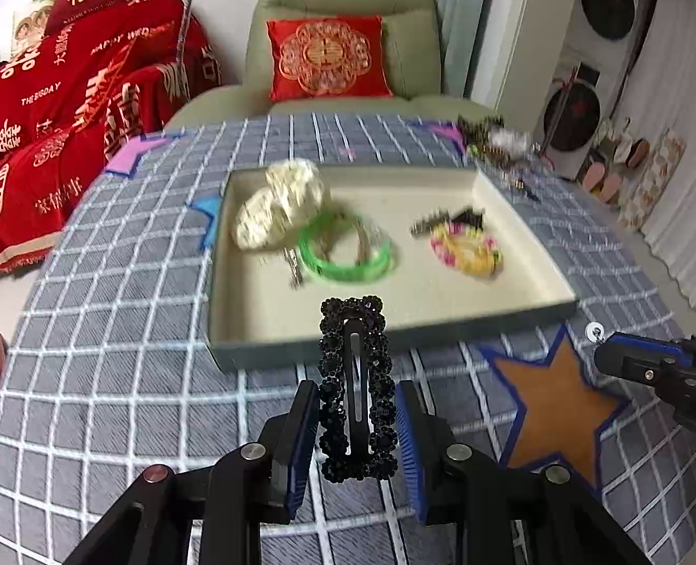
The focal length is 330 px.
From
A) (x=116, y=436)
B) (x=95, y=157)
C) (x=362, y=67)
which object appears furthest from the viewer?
(x=362, y=67)

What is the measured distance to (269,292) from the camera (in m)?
0.246

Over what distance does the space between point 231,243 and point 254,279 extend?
44mm

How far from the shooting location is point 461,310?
250 millimetres

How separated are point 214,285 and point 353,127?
39.9 centimetres

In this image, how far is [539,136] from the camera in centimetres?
139.2

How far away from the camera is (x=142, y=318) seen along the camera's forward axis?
22.2cm

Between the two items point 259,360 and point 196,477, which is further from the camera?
point 259,360

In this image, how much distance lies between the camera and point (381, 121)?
0.535m

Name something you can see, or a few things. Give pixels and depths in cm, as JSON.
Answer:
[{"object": "black beaded hair clip", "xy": [354, 384], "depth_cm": 12.2}]

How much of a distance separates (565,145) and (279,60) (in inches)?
66.00

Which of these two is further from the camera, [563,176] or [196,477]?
[563,176]

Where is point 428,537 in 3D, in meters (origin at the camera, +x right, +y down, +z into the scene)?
(0.044, 0.141, 0.137)

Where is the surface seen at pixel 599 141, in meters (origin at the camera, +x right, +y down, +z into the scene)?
(1.668, -0.990, 1.569)

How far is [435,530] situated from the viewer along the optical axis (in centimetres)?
14.0

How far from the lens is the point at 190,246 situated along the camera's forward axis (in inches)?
10.99

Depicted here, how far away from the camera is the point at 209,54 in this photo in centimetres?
117.5

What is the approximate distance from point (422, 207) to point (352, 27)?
1.006 meters
